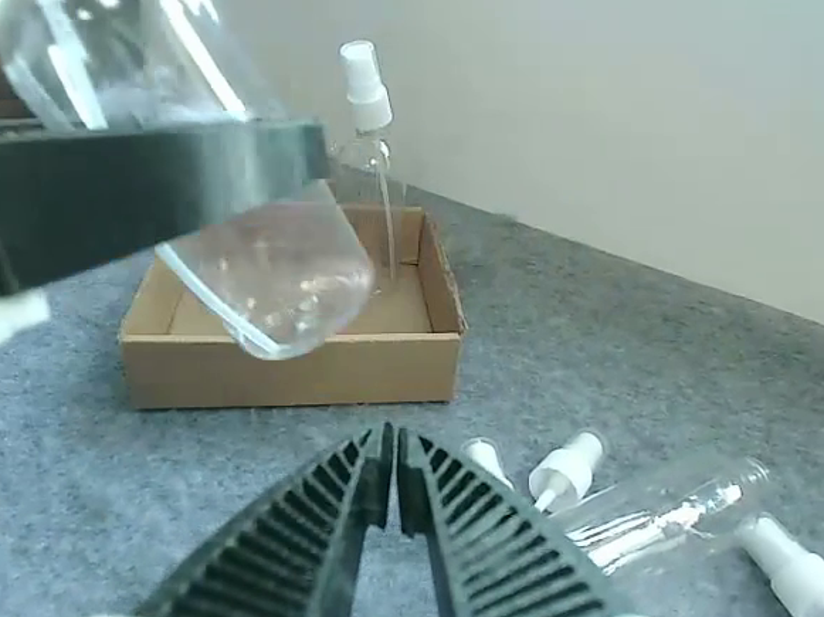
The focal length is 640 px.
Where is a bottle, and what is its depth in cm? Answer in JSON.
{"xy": [365, 183], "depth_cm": 36.9}
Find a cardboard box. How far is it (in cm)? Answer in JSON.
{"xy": [396, 353], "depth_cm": 30.3}
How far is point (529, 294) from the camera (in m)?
0.428
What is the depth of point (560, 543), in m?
0.091
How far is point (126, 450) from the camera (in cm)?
28.2
